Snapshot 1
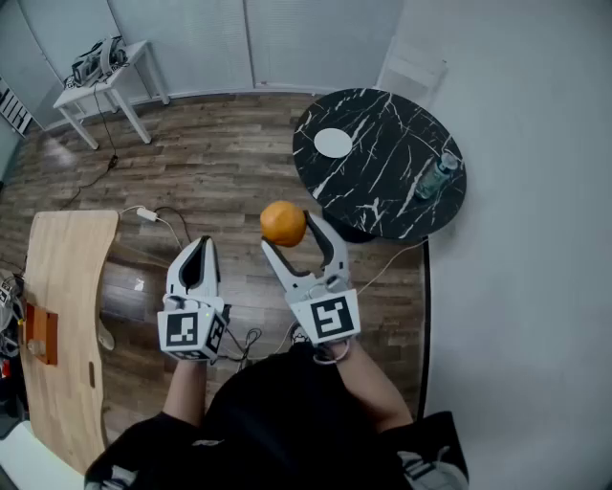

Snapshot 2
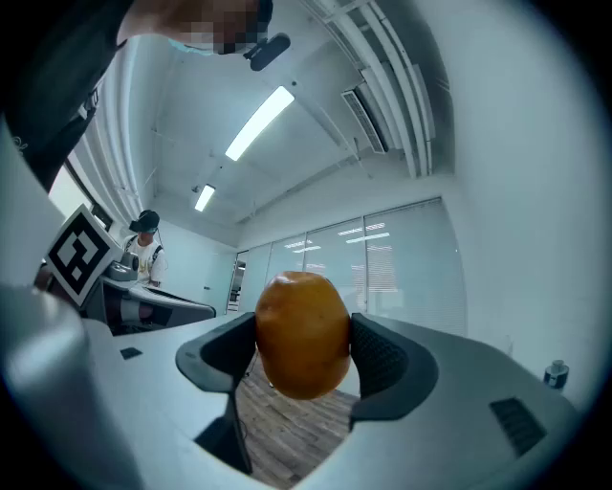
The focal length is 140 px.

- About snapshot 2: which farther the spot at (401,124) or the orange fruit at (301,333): The spot at (401,124)
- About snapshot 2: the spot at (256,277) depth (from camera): 3.3 m
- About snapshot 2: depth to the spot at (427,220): 1.4 m
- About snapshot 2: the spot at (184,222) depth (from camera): 3.2 m
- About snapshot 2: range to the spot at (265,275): 3.1 m
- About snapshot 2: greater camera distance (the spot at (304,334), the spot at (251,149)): The spot at (251,149)
